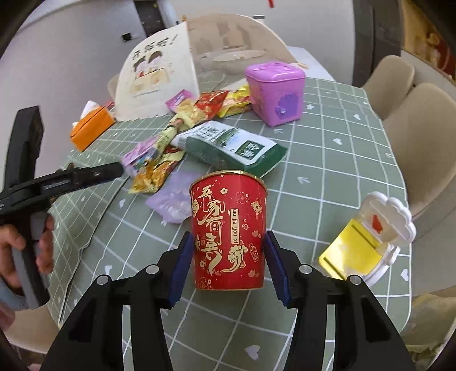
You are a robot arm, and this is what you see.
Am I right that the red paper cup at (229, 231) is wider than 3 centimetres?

yes

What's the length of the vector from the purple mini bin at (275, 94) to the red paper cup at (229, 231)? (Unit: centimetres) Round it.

Going straight from the purple mini bin at (275, 94) to the red paper cup at (229, 231) covers 21 centimetres.

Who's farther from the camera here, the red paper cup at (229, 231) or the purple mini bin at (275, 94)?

Comparing how far the red paper cup at (229, 231) and the purple mini bin at (275, 94) are from the camera, the farther is the purple mini bin.

